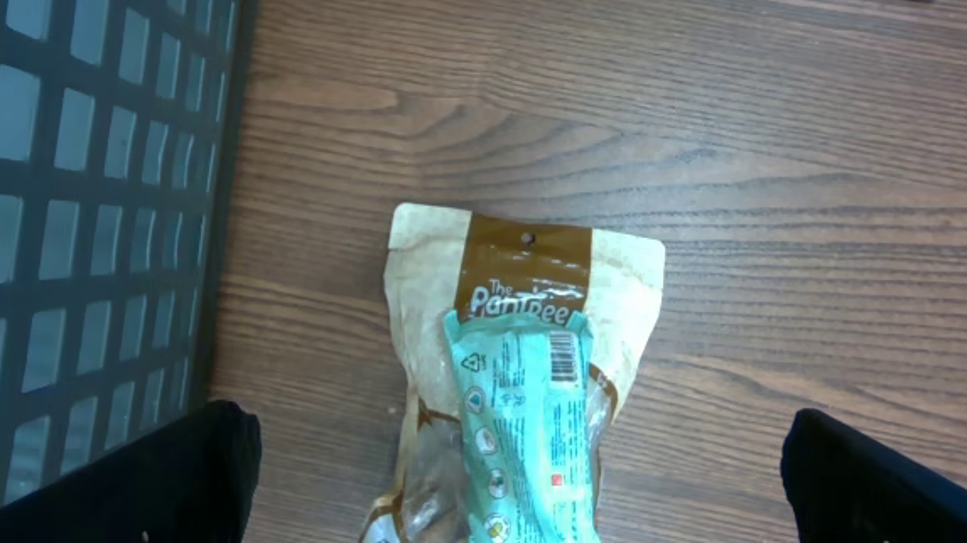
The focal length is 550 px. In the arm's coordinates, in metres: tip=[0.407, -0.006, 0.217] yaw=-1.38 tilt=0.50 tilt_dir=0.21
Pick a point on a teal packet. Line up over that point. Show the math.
Teal packet: pixel (518, 354)
Going straight down, the gripper lands at: (515, 322)
Gap right in the image ≈ 0.001 m
Gap up in the image ≈ -0.015 m
Image right, in the arm's axes = (cos(yaw), sin(yaw)) = (cos(-1.38), sin(-1.38)) = (0.190, -0.982)
Image up, in the arm's axes = (-sin(yaw), cos(yaw)) = (0.982, 0.190)
Move = gap right × image right + gap up × image up = 0.001 × (0.190, -0.982) + (-0.015) × (0.982, 0.190) = (-0.015, -0.004) m
New position = tip + move = (0.407, -0.006) + (-0.015, -0.004) = (0.392, -0.010) m
Length of the move = √((-0.015)² + (-0.004)²) = 0.016 m
Lined up before the move (within 0.02 m)? 0.016 < 0.02, so yes
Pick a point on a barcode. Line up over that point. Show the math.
Barcode: pixel (564, 339)
Going straight down, the gripper lands at: (515, 322)
Gap right in the image ≈ 0.025 m
Gap up in the image ≈ -0.008 m
Image right, in the arm's axes = (cos(yaw), sin(yaw)) = (cos(-1.38), sin(-1.38)) = (0.190, -0.982)
Image up, in the arm's axes = (-sin(yaw), cos(yaw)) = (0.982, 0.190)
Move = gap right × image right + gap up × image up = 0.025 × (0.190, -0.982) + (-0.008) × (0.982, 0.190) = (-0.003, -0.026) m
New position = tip + move = (0.407, -0.006) + (-0.003, -0.026) = (0.404, -0.032) m
Length of the move = √((-0.003)² + (-0.026)²) = 0.026 m
Lined up before the move (within 0.02 m)? 0.026 ≥ 0.02, so no
